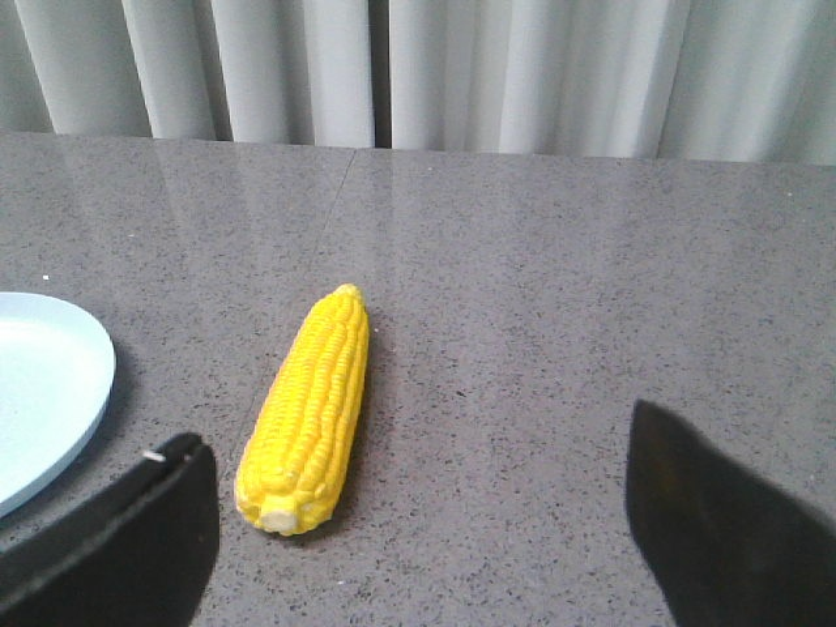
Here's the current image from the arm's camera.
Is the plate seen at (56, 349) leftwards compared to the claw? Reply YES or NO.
YES.
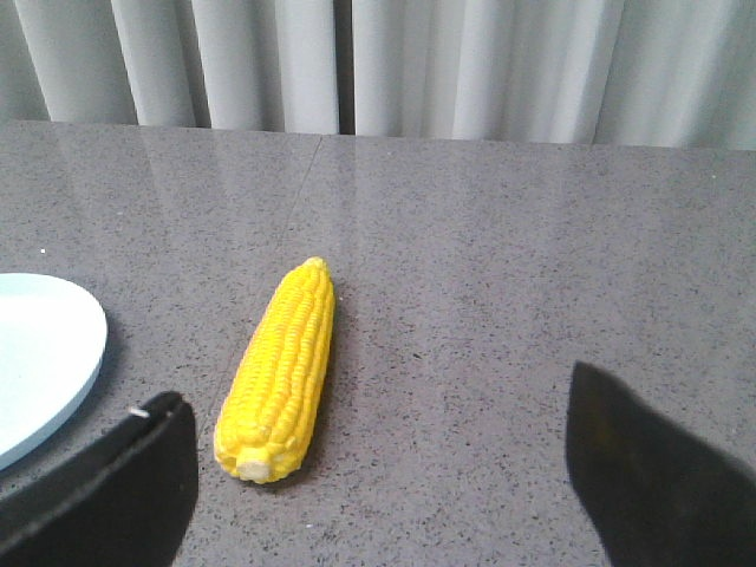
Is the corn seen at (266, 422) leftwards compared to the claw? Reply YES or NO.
YES.
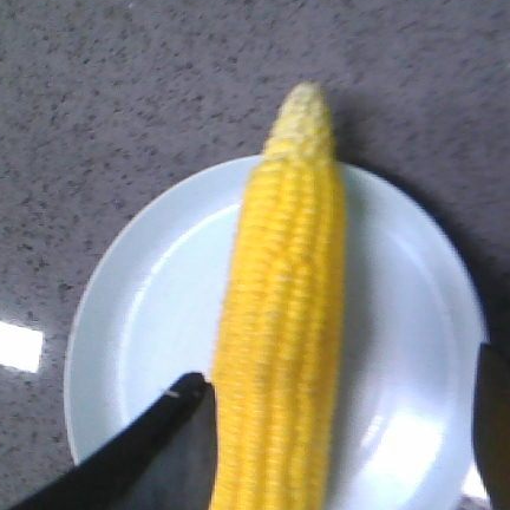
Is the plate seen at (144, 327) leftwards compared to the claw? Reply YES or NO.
YES.
